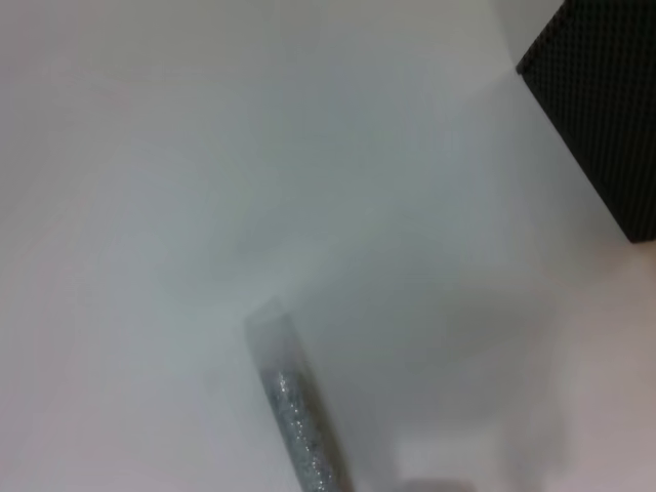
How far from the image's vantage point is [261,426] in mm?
202

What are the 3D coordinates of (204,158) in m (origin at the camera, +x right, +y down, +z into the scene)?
(-0.044, -0.030, 0.210)

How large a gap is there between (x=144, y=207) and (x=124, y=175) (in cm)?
1.3

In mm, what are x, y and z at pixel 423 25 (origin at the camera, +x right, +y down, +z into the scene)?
(30, -76, 213)

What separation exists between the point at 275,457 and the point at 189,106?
0.393 ft

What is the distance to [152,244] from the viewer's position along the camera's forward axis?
0.680 ft

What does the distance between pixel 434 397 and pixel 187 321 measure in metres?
0.08

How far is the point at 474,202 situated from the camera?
207mm

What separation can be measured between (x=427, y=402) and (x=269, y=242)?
0.07 metres

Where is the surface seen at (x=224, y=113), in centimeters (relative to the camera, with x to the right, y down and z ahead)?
(-3.7, -4.5, 21.1)

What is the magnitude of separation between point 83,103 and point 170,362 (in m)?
0.09

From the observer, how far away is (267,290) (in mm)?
206

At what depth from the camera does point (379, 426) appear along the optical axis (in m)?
0.20

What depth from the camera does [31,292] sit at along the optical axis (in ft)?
0.68

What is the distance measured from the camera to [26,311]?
206 mm

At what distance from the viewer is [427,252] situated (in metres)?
0.21

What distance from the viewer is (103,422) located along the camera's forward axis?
0.20m

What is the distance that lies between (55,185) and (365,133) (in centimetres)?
10.5
